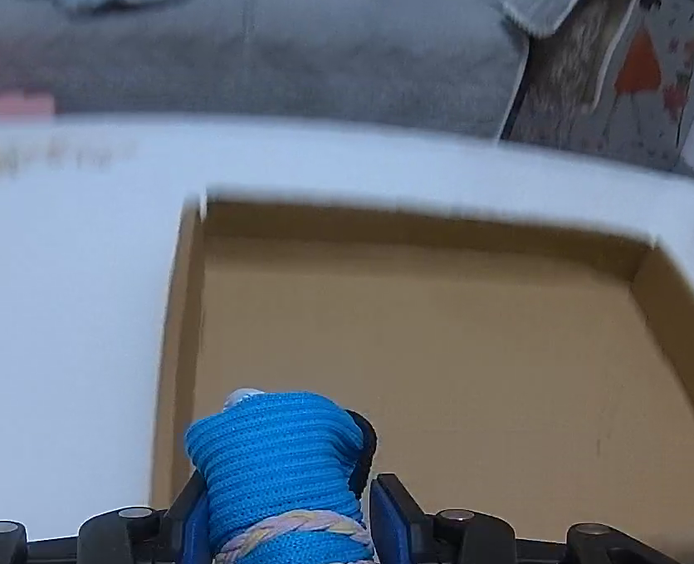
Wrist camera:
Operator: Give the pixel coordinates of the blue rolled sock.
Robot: (281, 487)
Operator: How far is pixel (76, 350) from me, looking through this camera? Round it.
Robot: approximately 13 inches
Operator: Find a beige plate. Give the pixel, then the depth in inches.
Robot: I can't answer that: there isn't a beige plate in the photo.
